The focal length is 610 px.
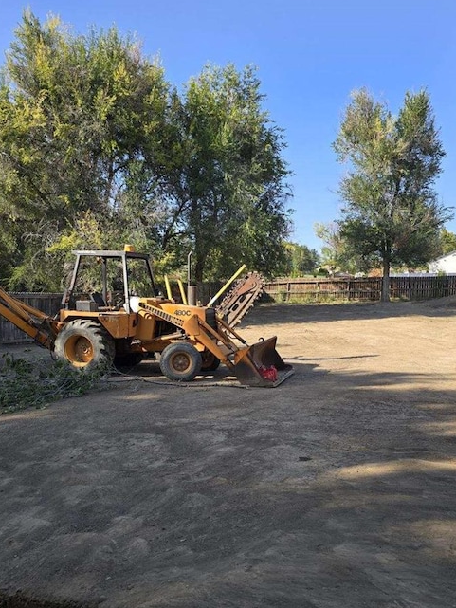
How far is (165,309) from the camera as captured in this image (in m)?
11.1

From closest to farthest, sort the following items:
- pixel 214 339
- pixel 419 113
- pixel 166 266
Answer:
pixel 214 339 < pixel 166 266 < pixel 419 113

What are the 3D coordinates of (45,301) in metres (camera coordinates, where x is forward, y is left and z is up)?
(20.60, 6.21, 0.09)

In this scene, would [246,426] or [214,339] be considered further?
[214,339]

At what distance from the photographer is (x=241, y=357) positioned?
10.5m

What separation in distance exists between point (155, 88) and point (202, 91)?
3928 millimetres

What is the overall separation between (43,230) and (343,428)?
19.5 m

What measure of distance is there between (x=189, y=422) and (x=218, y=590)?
470 cm

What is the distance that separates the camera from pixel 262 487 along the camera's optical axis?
5.23m

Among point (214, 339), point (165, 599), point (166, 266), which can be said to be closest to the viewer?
point (165, 599)

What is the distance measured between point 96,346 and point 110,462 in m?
5.27

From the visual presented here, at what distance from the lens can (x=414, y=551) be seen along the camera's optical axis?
375 centimetres

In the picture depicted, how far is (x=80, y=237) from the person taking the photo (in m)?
22.3

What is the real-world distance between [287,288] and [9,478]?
39.0m

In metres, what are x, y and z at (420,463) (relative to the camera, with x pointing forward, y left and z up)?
(5.79, -1.87, -1.54)

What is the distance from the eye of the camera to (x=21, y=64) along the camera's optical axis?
24.2m

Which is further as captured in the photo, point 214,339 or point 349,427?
point 214,339

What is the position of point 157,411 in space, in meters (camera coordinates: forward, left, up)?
(8.53, 1.00, -1.52)

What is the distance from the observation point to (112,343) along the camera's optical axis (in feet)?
37.6

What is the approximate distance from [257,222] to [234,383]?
17.1 m

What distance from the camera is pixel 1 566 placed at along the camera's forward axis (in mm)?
3940

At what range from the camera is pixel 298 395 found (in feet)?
31.7

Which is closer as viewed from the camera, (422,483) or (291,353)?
(422,483)
